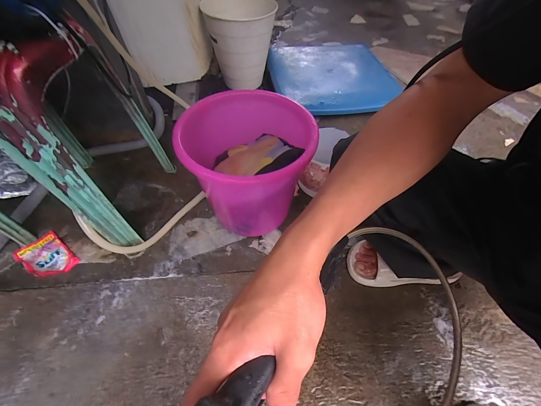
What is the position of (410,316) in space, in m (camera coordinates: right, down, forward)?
(0.330, 0.267, 0.562)

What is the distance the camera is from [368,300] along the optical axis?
57.5 cm

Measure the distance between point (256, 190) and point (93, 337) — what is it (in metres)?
0.49

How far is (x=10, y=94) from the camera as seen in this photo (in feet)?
1.08

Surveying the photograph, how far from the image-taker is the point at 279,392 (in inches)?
6.32

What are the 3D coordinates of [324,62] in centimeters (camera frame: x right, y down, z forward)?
(24.5, -63.9, 109.1)

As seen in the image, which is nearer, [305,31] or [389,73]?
[389,73]

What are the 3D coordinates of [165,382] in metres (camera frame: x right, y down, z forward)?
(-0.215, 0.366, 0.488)

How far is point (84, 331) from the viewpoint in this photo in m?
0.53

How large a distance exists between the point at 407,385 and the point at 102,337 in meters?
0.66

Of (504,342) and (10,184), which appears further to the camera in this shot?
(10,184)

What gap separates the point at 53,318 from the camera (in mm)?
542

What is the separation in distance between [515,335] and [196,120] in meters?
0.89

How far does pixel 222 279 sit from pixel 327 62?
3.412 feet

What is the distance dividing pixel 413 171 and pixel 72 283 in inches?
29.28

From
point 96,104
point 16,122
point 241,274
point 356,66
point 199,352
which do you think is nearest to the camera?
point 16,122

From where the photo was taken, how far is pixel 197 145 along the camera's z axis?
56.6 cm

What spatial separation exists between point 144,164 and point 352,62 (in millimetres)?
981

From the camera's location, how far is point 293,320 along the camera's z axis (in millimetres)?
160

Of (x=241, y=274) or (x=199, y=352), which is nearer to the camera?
(x=199, y=352)

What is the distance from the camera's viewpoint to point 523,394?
0.50 m

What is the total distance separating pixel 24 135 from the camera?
0.37 meters

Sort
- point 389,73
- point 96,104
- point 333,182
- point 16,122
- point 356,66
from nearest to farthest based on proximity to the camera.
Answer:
point 333,182, point 16,122, point 96,104, point 356,66, point 389,73
